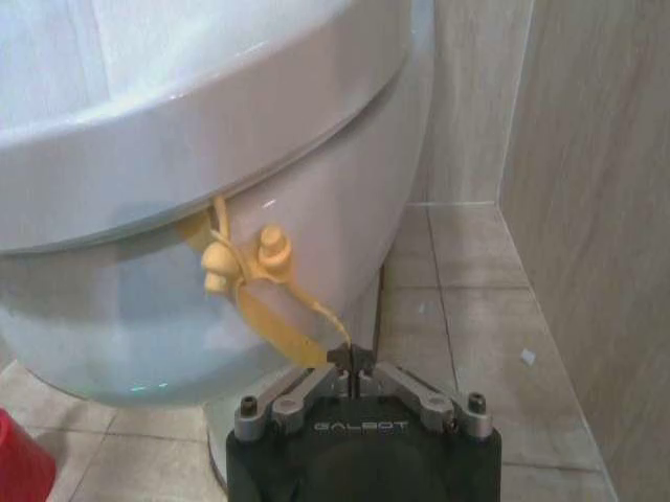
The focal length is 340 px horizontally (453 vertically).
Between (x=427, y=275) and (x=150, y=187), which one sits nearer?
(x=150, y=187)

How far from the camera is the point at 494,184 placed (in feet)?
2.497

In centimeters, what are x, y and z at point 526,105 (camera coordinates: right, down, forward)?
(36.2, -22.1, 65.1)

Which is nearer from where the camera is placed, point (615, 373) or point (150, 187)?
point (150, 187)

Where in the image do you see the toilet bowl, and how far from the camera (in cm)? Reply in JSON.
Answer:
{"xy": [157, 293], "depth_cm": 15.0}

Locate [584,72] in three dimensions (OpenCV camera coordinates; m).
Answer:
(0.349, -0.197, 0.477)

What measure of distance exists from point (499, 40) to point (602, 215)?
354mm

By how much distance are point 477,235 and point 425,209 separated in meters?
0.129

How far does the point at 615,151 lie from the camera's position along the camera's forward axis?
0.415 m

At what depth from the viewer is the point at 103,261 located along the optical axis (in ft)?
0.466

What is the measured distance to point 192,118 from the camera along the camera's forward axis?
0.124 metres

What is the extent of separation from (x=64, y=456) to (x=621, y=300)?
2.385ft

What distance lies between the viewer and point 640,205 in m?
0.374

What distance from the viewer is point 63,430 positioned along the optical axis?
484mm

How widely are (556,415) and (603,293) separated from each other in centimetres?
14.3

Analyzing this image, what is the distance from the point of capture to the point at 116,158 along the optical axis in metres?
0.120

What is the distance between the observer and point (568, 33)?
0.517 m
